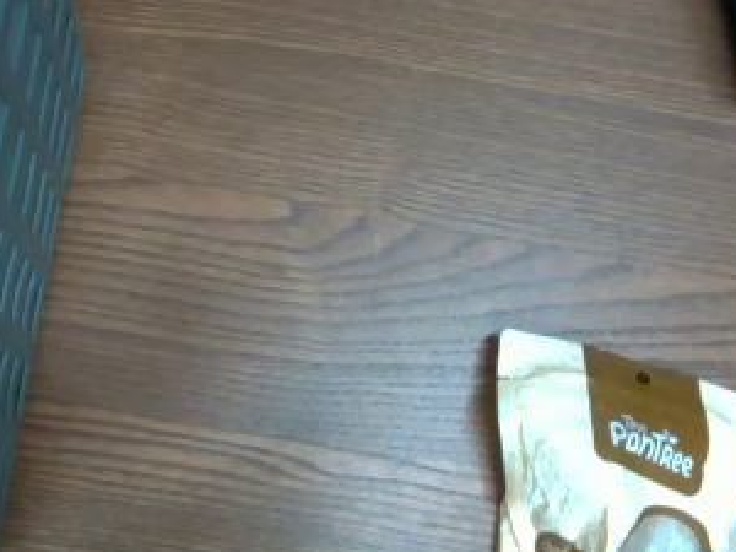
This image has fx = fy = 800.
Operator: From this vantage point, how far off is the spot at (224, 256) (mm)?
Robot: 411 millimetres.
Operator: Report the point-to-point distance between the spot at (428, 60) and the spot at (425, 369). In mm, please.
Robot: 173 millimetres.
Operator: If I'm looking through this camera, how far away is the spot at (428, 60) (mm)?
Robot: 449 millimetres.
Operator: What's the depth to the spot at (712, 531) (mm)?
Robot: 398 millimetres.
Operator: Depth reading at the spot at (491, 501) (mm)?
Robot: 402 millimetres.
Operator: Looking at this photo, what's the depth of the spot at (234, 101) (mm)?
Robot: 430 millimetres.
Operator: what is distance of the spot at (425, 369) to the camera
In mm, please.
Robot: 412 millimetres.
Operator: Let me know the depth of the spot at (656, 386). In mm, please.
Robot: 407 millimetres.
